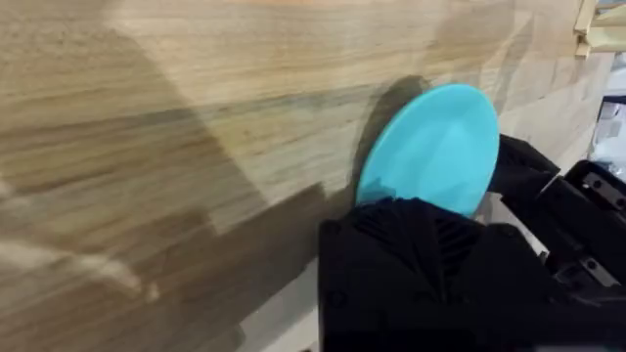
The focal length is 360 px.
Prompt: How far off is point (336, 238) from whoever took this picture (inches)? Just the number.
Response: 6.1

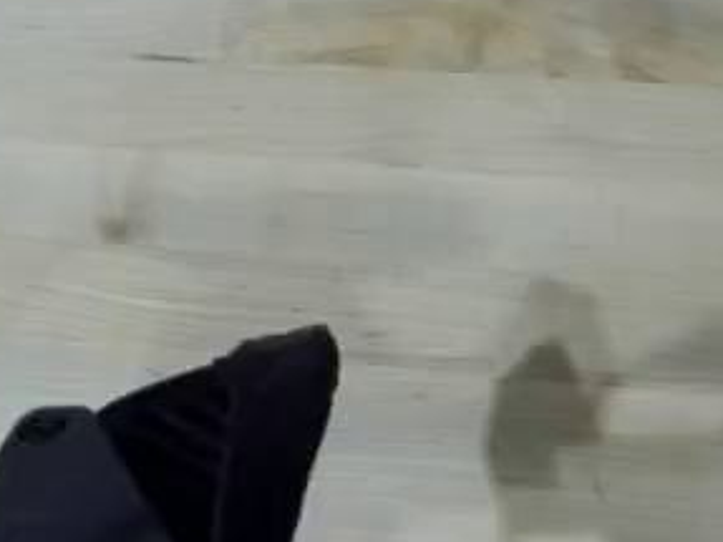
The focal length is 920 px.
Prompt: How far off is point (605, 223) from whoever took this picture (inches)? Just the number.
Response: 15.6

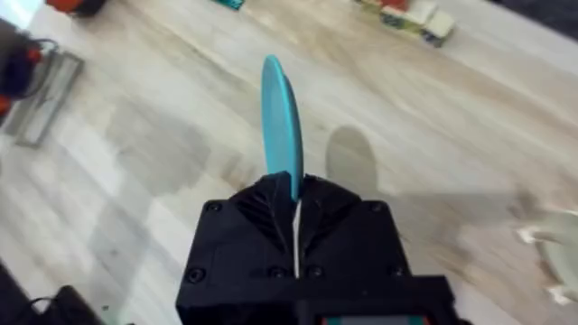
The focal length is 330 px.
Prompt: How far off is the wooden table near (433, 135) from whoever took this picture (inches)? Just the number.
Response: 16.9

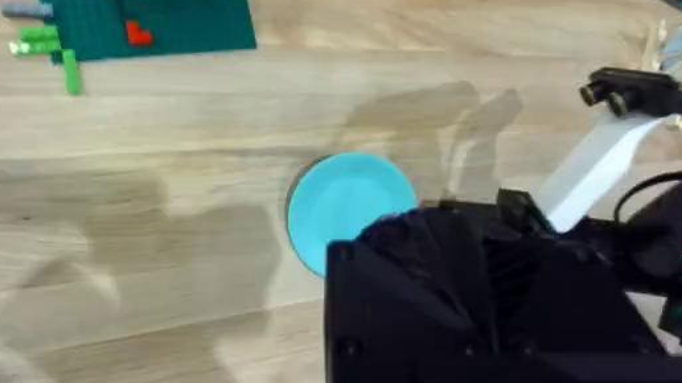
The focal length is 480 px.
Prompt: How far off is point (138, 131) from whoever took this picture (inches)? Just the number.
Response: 14.5

